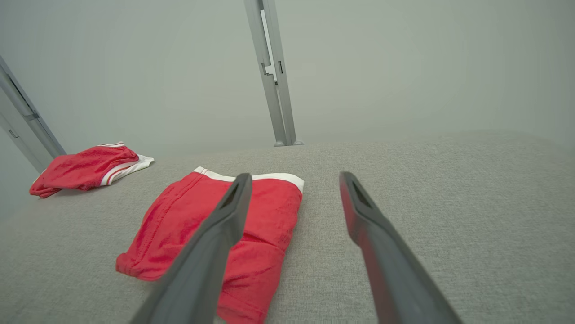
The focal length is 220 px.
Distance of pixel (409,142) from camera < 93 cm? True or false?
true
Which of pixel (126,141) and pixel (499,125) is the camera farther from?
pixel (126,141)
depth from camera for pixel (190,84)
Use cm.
73.4 cm
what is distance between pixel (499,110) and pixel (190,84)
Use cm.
96.4 cm
